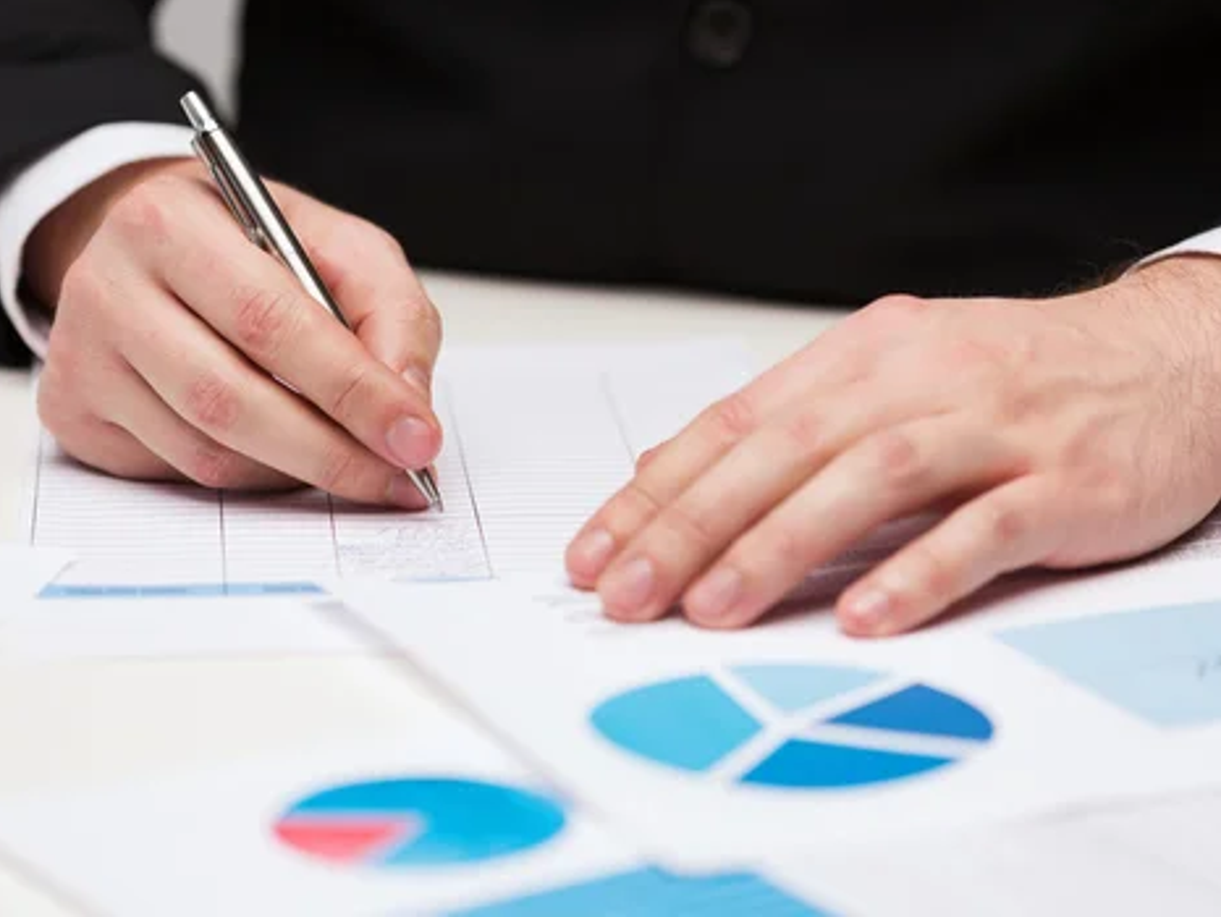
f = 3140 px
how wide the pen clip at (231, 197) is? Best guess: 0.3cm.
how wide the silver pen at (265, 224) is? Best guess: 0.9cm.
From this vantage point, how far off is the silver pen at (265, 224)? The depth is 77.3cm.
Let me know the depth of the pen clip at (231, 197). That's 77.8cm.
